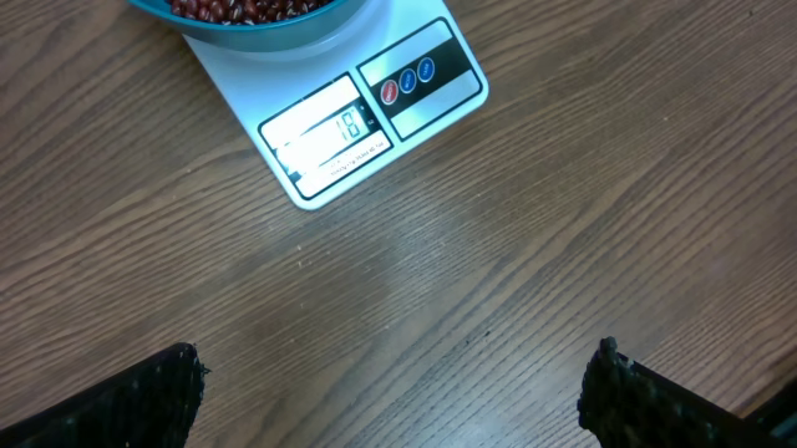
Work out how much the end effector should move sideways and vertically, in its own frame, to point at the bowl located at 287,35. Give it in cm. 6 centimetres left, 7 centimetres up
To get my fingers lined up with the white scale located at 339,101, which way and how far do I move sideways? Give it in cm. 4 centimetres left
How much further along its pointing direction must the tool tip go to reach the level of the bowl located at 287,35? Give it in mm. Approx. 157 millimetres
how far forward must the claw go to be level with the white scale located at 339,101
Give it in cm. Approx. 19 centimetres
